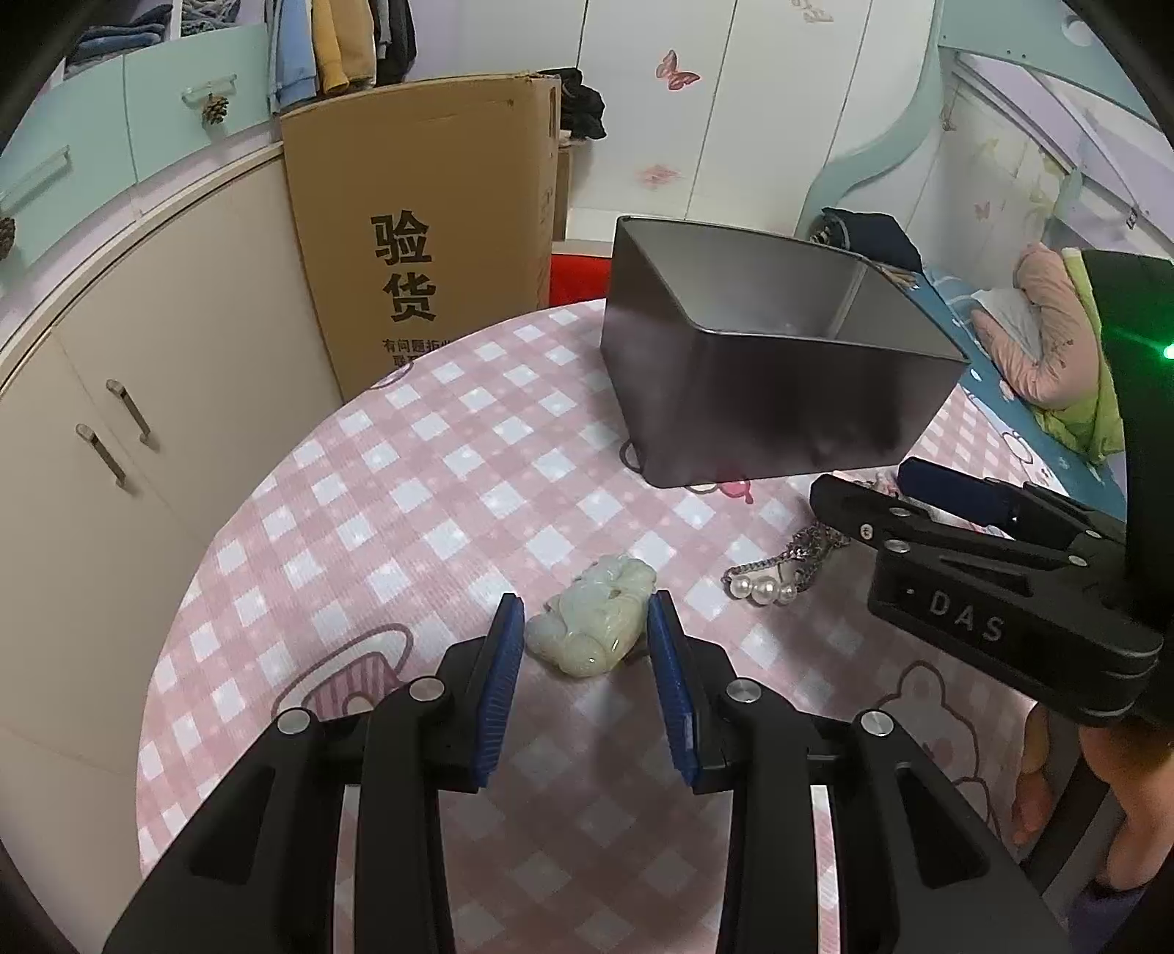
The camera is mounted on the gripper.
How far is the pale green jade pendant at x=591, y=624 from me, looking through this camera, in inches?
4.7
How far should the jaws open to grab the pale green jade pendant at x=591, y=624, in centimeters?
2.6
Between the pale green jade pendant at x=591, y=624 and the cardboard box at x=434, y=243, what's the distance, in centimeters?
75.0
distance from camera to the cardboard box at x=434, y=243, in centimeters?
65.3
